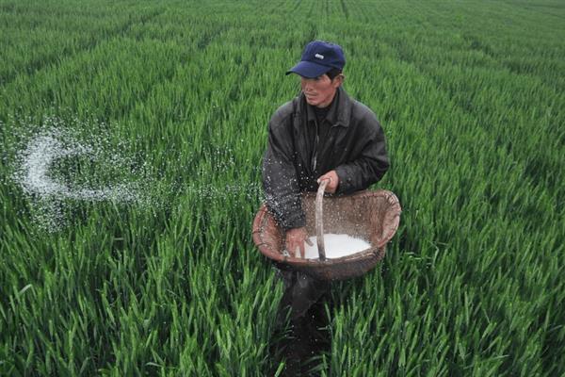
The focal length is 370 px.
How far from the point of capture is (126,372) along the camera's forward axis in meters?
0.94

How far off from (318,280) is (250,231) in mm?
449

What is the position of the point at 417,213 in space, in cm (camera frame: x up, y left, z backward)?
(-11, -62, -170)

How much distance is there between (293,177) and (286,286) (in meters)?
0.44

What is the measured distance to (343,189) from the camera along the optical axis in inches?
58.3

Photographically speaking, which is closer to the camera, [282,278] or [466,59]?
[282,278]

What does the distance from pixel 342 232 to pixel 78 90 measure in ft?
8.44

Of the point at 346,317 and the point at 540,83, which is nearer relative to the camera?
the point at 346,317

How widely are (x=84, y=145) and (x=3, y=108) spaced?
955 mm

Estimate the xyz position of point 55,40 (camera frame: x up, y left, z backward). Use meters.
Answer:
(1.97, 3.02, -4.93)

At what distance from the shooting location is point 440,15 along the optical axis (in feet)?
43.1

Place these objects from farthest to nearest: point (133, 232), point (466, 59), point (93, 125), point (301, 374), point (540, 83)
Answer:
point (466, 59) > point (540, 83) > point (93, 125) > point (133, 232) > point (301, 374)

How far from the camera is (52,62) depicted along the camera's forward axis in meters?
4.15

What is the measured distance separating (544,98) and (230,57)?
11.5 feet

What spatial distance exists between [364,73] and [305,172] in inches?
118

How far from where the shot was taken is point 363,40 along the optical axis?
249 inches

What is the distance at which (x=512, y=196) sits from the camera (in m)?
2.07

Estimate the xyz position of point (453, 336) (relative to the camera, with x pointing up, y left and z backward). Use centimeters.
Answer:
(-47, -55, -119)

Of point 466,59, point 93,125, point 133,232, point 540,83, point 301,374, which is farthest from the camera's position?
point 466,59

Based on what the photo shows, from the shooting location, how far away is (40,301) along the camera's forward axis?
3.62ft

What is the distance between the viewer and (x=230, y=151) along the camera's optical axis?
225 cm

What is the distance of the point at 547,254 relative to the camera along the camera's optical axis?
59.6 inches
